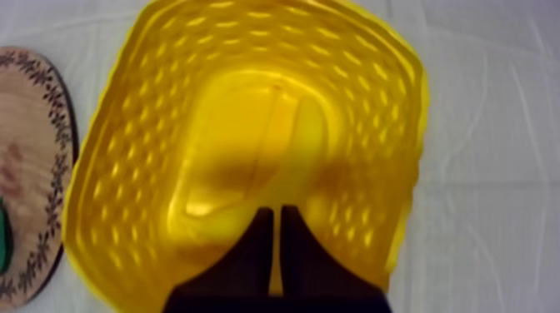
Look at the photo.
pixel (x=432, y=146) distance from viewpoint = 0.28 m.
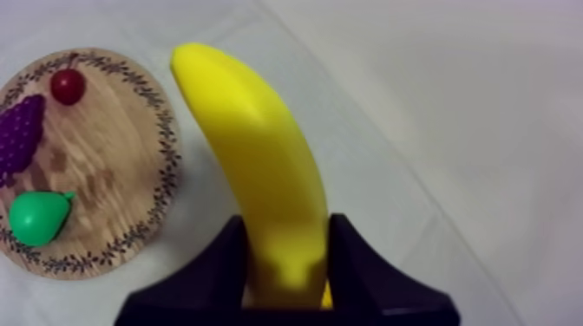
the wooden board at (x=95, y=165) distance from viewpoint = 0.36 m.
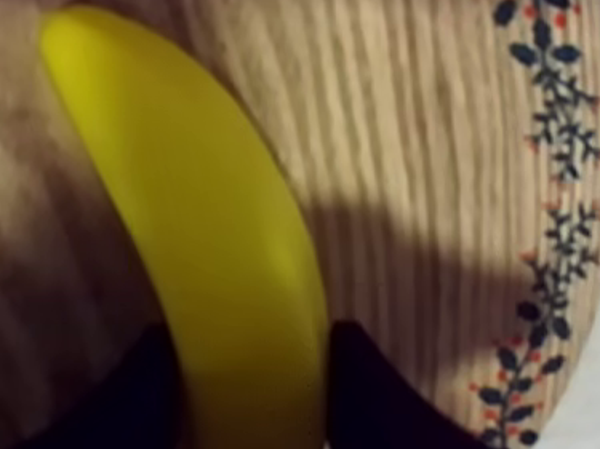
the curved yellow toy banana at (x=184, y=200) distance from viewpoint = 0.11 m.
